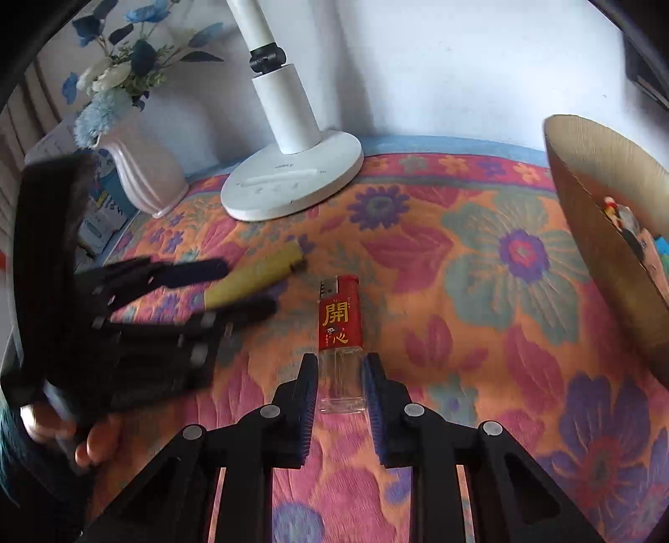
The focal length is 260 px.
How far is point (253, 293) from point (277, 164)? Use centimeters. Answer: 15.8cm.
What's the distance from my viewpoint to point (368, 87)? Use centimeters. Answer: 23.1cm.
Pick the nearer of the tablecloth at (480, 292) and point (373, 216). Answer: The tablecloth at (480, 292).
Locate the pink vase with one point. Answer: (141, 171)
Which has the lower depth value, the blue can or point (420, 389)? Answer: I can't see the blue can here.
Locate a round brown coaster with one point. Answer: I don't see a round brown coaster.
